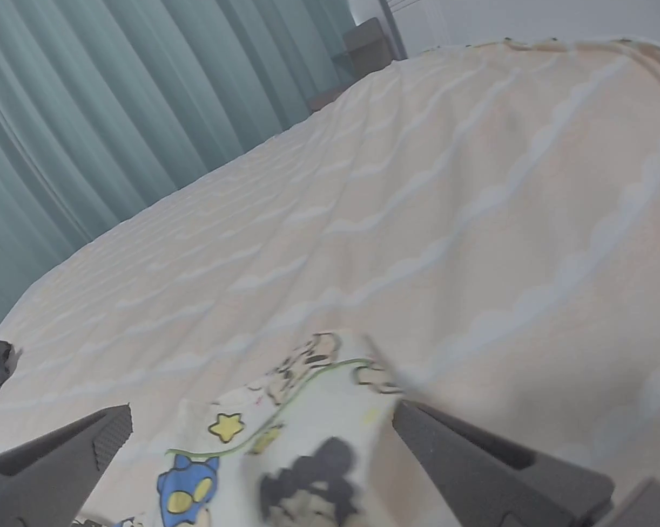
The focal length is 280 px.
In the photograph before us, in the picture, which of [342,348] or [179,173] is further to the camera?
[179,173]

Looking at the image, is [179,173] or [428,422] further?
[179,173]

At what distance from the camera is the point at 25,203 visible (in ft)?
2.888

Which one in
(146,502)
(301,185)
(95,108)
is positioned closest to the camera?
(146,502)

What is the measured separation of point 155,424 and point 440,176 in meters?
0.311

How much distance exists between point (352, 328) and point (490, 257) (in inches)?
3.87

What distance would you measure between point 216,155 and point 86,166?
0.665 meters

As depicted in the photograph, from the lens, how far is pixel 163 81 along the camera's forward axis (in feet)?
3.102

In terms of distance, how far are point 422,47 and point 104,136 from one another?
4.463 ft

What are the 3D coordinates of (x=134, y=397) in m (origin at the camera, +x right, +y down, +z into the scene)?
(-0.168, 0.122, 0.192)

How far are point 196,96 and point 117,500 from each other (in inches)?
53.89

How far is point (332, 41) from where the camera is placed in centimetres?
114.1

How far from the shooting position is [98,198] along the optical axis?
1064mm

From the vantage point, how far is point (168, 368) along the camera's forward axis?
21.0 centimetres

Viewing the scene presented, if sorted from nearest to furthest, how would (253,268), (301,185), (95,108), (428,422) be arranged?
1. (428,422)
2. (253,268)
3. (301,185)
4. (95,108)

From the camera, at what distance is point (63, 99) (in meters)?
0.776

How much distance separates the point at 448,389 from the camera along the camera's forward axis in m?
0.133

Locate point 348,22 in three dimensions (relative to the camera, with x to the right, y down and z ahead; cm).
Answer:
(15.3, -113.2, 110.3)

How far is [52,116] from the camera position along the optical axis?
78.5cm

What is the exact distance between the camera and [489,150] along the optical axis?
0.211 m

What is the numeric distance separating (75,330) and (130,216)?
1.078 metres

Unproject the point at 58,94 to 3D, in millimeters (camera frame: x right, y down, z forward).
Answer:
(-1169, -810, 752)

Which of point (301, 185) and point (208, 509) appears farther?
point (301, 185)
